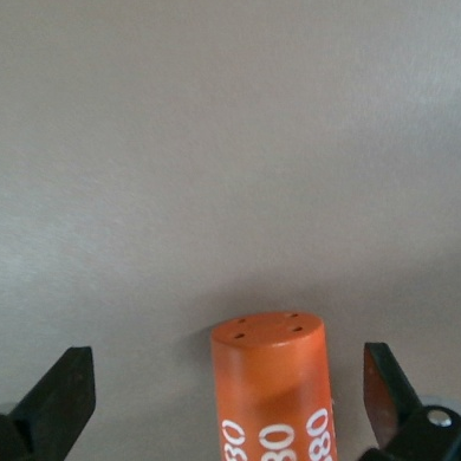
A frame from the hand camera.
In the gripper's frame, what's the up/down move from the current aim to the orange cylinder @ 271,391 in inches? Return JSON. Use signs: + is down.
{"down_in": 0.4}
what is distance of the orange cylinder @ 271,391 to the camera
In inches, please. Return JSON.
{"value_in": 6.3}
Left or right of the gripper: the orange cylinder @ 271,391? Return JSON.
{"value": "right"}
